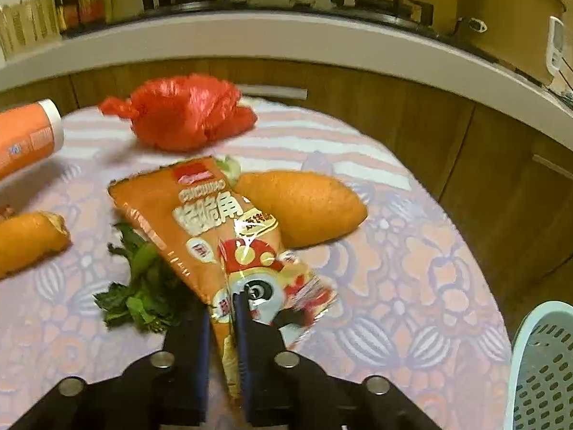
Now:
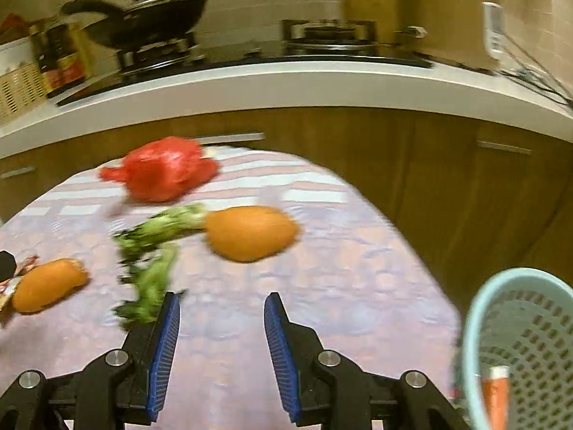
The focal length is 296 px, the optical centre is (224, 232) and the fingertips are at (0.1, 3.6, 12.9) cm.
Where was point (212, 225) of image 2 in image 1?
[249, 191]
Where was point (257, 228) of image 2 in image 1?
[312, 203]
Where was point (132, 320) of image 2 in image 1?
[119, 315]
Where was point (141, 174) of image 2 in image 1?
[156, 113]
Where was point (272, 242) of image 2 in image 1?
[329, 225]
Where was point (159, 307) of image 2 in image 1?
[162, 303]
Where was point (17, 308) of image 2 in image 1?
out of view
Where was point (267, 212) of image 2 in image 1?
[328, 184]
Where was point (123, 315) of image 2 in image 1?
[106, 307]
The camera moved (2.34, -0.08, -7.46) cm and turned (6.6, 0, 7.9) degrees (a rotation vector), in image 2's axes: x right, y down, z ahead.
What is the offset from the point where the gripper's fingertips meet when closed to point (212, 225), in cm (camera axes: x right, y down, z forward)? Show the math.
Same point in image 1: (249, 191)
Lens distortion: small
With the camera's turn undone = (249, 191) rotated by (-6.6, 0, -7.9) degrees = (245, 222)
Shift in x = 245 - 212 = 33 px
Pixels from centre = 245 - 224 = 21 px
Depth = (focal length * move right - pixels from centre * move ahead) / shift = (296 * 2.34 - 21 * (-7.46)) / 33 = (692.64 - (-156.66)) / 33 = 849.3 / 33 = 25.7 cm
Right of the camera = (x - centre x) * depth / focal length = (212 - 224) * 25.7 / 296 = -1.0 cm
Down from the camera = (y - centre y) * depth / focal length = (225 - 232) * 25.7 / 296 = -0.6 cm
Offset = (right, down, depth) - fingertips = (-1.0, -0.6, 25.7) - (0.1, 3.6, 12.9) = (-1.1, -4.2, 12.8) cm
Would the fingertips close on that exact spot? no
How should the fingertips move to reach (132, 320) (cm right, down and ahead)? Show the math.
Same point in image 1: (119, 315)
Lens distortion: small
With the camera's turn undone = (119, 315) rotated by (-6.6, 0, -7.9) degrees = (130, 368)
Shift in y = 368 - 320 = 48 px
Pixels from centre = 368 - 232 = 136 px
Depth = (focal length * move down - pixels from centre * move ahead) / shift = (296 * (-0.08) - 136 * (-7.46)) / 48 = (-23.68 - (-1014.56)) / 48 = 990.88 / 48 = 20.6 cm
Right of the camera: about -6.8 cm
Down from the camera: about 6.5 cm
Offset = (right, down, depth) - fingertips = (-6.8, 6.5, 20.6) - (0.1, 3.6, 12.9) = (-6.9, 2.9, 7.7) cm
Would the fingertips close on that exact spot? no
